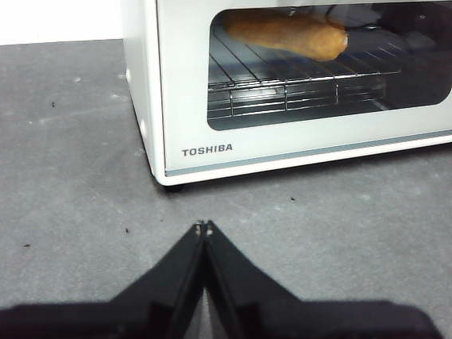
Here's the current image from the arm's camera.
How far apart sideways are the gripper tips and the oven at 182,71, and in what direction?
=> left 15 millimetres
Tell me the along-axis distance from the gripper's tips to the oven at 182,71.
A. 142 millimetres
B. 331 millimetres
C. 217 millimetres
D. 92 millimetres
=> A
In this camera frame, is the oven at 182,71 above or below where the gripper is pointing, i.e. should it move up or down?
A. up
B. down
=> A
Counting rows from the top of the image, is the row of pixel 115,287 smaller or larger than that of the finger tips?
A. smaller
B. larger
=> B
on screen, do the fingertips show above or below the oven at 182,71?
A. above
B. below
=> B
